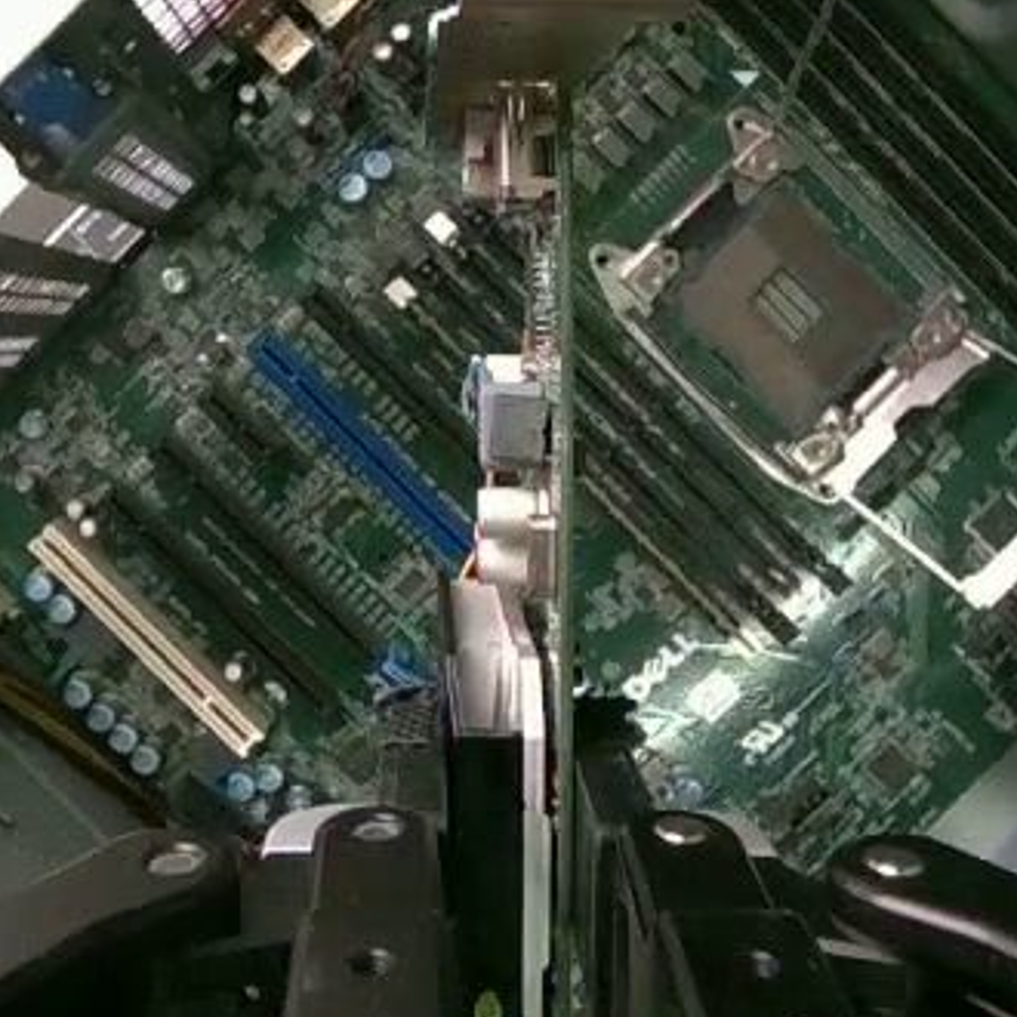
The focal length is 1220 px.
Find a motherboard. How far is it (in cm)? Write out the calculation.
Location: (208, 513)
Edge pixels: (217, 802), (967, 52)
Apparent size = sqrt((967 - 217)^2 + (802 - 52)^2) = 1061 px
True size: about 30.7 cm
Distance = focal length * true size / apparent size = 1220 * 30.7 / 1061 = 35.3 cm
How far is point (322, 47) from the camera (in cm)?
34.5
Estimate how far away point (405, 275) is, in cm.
34.4
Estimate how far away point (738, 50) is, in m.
0.35
